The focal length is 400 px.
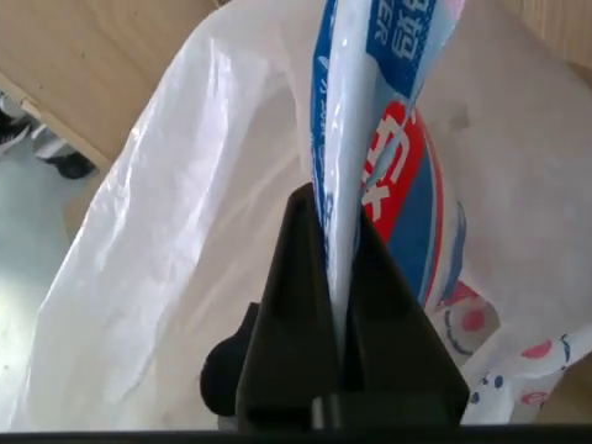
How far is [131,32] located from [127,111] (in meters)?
0.10

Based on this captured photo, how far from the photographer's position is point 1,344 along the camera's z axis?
1686mm

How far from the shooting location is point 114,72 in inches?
19.54

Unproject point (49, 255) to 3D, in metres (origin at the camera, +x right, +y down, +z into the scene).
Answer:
(-1.181, 0.163, 1.898)

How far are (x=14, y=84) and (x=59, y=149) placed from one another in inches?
63.22

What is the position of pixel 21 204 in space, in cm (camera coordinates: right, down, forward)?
(-156.9, -10.2, 225.3)

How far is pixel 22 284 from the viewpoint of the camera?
6.104 feet

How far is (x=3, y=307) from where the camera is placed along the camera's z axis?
1.82 metres

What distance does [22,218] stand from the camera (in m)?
2.17

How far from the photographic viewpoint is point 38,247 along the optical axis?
6.465 ft

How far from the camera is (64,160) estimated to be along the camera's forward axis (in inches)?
76.16

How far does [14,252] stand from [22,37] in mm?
1990

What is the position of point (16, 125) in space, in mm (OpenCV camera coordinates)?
(-1784, -619, 2511)

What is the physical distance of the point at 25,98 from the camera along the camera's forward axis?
0.48 m

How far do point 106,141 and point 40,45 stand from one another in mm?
139

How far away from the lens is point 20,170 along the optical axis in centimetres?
248.4

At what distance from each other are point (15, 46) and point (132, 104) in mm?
138

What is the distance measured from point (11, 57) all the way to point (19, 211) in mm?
2175
